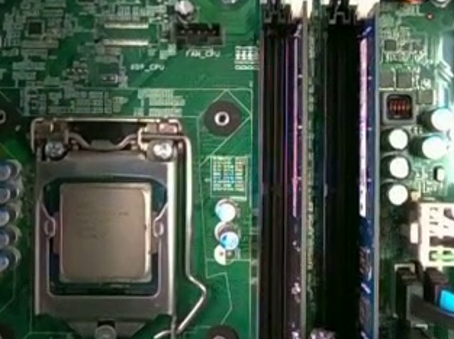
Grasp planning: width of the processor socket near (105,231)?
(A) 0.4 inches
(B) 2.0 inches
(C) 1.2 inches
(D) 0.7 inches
C
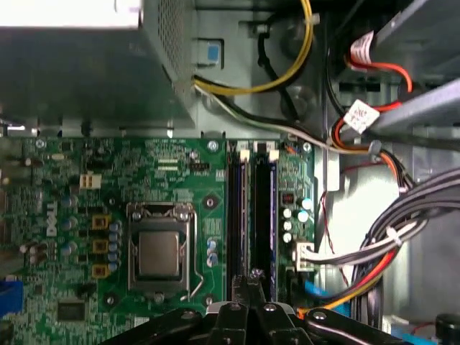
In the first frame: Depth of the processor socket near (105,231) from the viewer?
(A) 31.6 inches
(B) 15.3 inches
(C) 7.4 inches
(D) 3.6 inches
C
